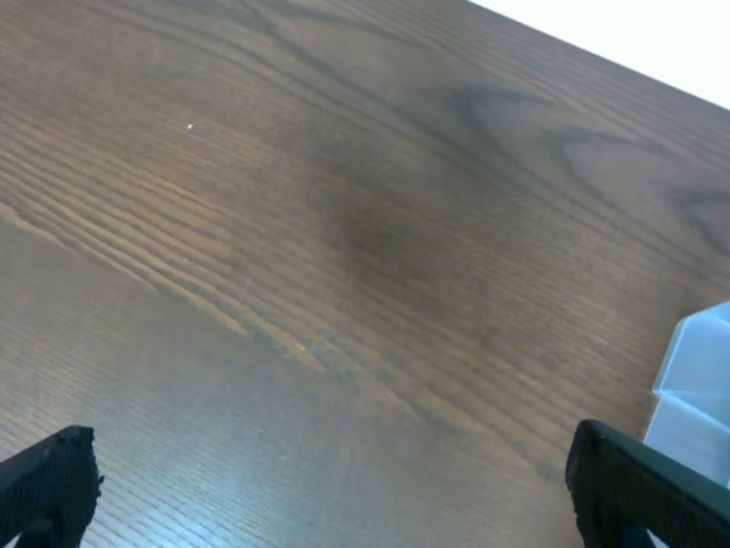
Q1. Please tell me the depth of the surface at column 222, row 50 as seen from the camera. Report lengths in cm. Roughly is fine.
A1. Roughly 41 cm.

Q2. please estimate depth for the surface at column 581, row 92
Report lengths in cm. Roughly is fine.
A2. Somewhere near 44 cm.

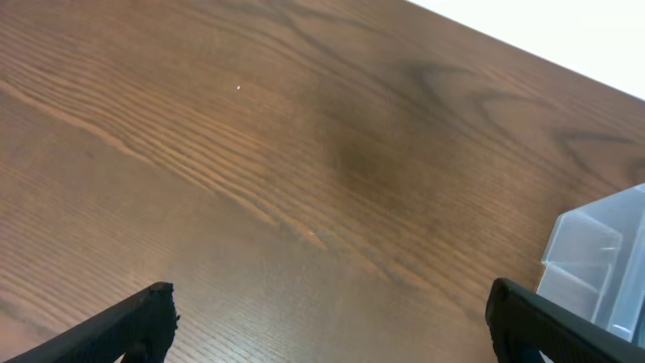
Q3. Please tell me the depth of the surface at column 210, row 64 as seen from the camera. Report lengths in cm. Roughly is fine.
A3. Roughly 41 cm.

Q4. please estimate depth for the surface at column 328, row 87
Report lengths in cm. Roughly is fine.
A4. Somewhere near 41 cm.

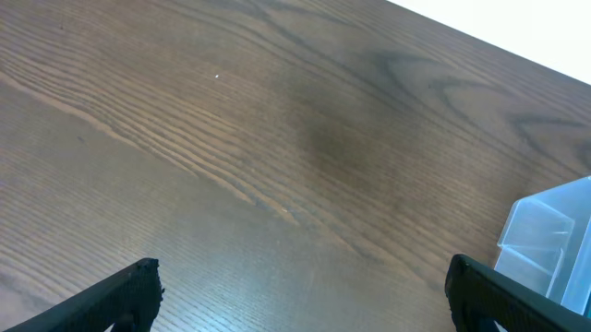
Q5. Please tell me the depth of the surface at column 486, row 53 as seen from the camera. Report lengths in cm. Roughly is fine.
A5. Roughly 43 cm.

Q6. please estimate depth for the surface at column 58, row 23
Report lengths in cm. Roughly is fine.
A6. Somewhere near 40 cm.

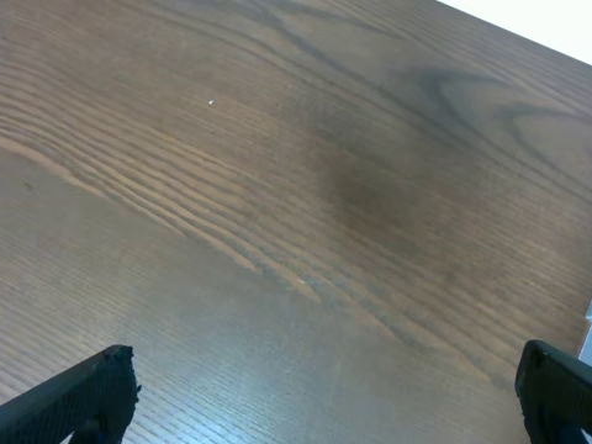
Q7. Please tell me the depth of the surface at column 190, row 94 as seen from the camera. Report lengths in cm. Roughly is fine.
A7. Roughly 40 cm.

Q8. please estimate depth for the surface at column 106, row 312
Report lengths in cm. Roughly is fine.
A8. Somewhere near 35 cm.

